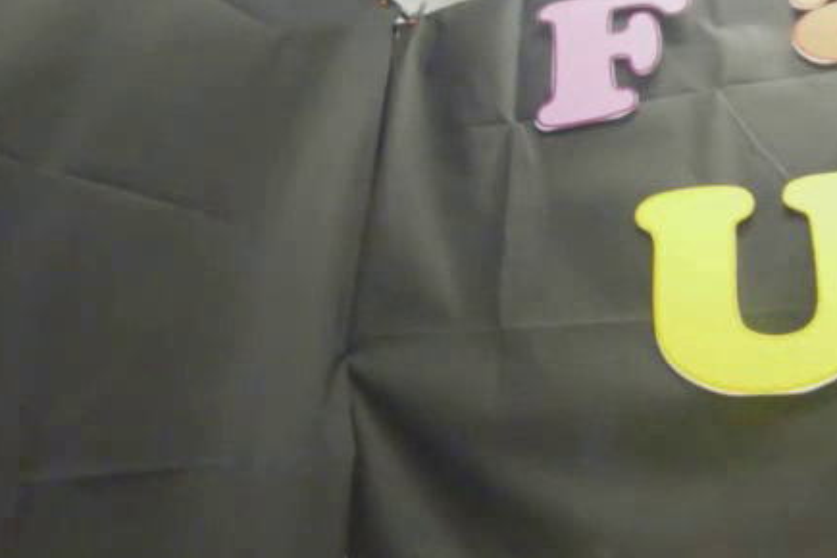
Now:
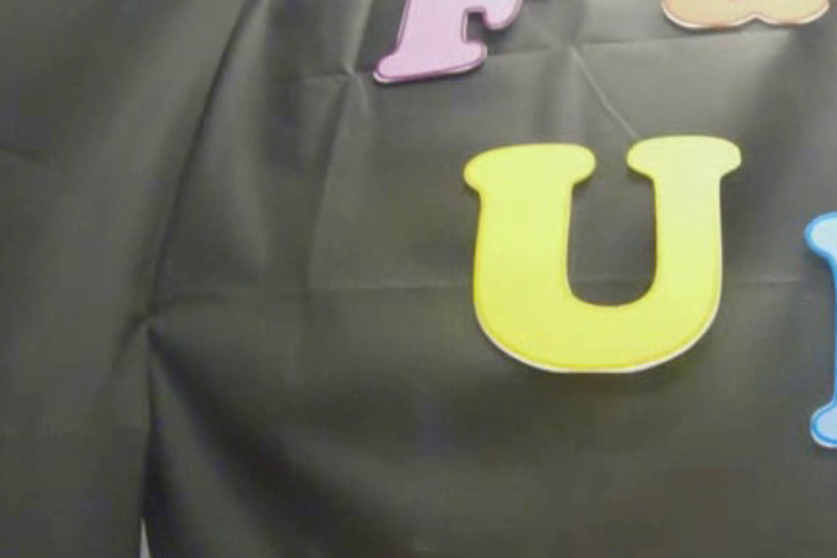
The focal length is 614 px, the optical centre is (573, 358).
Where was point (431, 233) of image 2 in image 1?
[609, 272]
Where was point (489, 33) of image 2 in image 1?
[637, 79]
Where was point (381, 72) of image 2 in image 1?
[542, 121]
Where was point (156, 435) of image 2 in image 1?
[361, 463]
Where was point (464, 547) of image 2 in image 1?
[652, 555]
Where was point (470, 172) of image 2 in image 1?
[641, 215]
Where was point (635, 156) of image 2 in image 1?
[790, 194]
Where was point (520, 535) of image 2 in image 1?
[704, 542]
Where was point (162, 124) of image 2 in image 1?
[338, 178]
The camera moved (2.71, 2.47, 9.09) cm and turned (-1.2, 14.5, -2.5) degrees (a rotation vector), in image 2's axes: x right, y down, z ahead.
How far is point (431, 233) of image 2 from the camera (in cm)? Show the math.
Match in image 1: (609, 272)
Lens distortion: too large to triangulate
Depth ~ 78.2 cm
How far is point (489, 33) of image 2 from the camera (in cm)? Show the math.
Match in image 1: (637, 79)
Lens distortion: too large to triangulate
Depth ~ 84.1 cm
